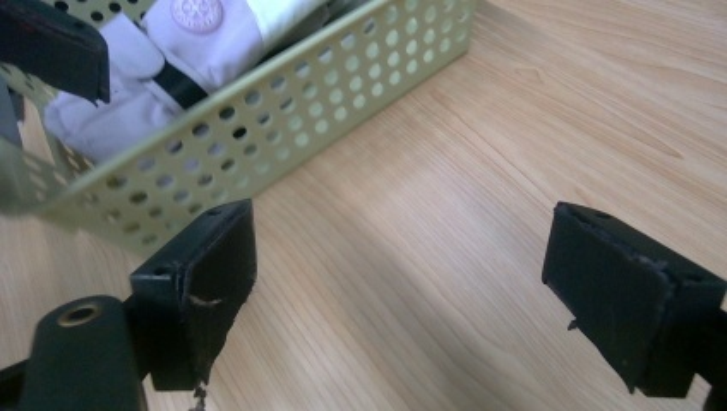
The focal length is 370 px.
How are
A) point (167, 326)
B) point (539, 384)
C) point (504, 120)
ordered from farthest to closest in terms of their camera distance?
point (504, 120), point (539, 384), point (167, 326)

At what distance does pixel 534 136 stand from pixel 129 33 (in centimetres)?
25.6

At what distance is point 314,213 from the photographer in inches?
9.04

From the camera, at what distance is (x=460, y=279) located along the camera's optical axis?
0.196m

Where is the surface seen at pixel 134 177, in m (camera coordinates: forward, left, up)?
(0.175, 0.108, 0.013)

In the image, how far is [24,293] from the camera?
229 millimetres

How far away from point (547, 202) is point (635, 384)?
156 mm

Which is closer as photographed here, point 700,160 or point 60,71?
point 60,71

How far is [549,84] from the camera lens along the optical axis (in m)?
0.252

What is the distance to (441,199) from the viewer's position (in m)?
0.221

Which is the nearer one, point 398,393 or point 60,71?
point 60,71

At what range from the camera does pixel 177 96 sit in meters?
0.209

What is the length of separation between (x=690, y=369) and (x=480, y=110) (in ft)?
0.685

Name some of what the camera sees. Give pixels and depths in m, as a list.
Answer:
- glove [215, 43]: 0.226 m
- basket wall [256, 129]: 0.202 m

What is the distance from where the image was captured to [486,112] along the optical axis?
249 mm

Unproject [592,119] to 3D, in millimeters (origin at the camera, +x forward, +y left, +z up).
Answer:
(233, -145, 54)

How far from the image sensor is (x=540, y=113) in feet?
0.792

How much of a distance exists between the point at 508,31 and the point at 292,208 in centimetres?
21.2
